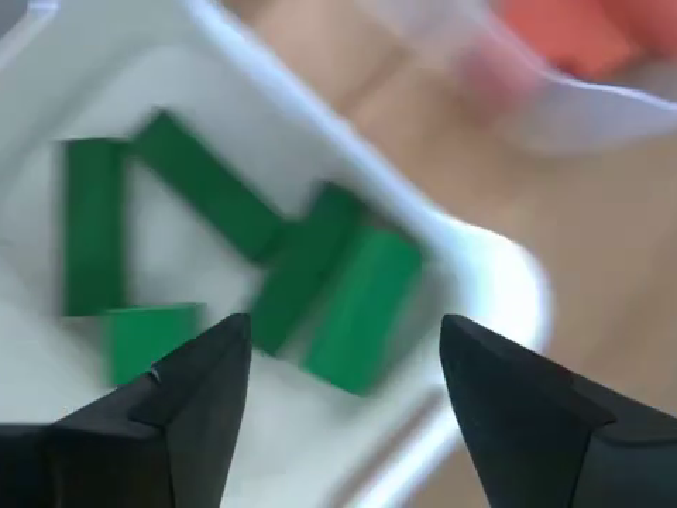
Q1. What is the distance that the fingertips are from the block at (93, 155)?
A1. roughly 14.7cm

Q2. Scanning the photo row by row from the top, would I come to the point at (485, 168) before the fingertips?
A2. yes

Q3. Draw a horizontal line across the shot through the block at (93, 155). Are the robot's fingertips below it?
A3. yes

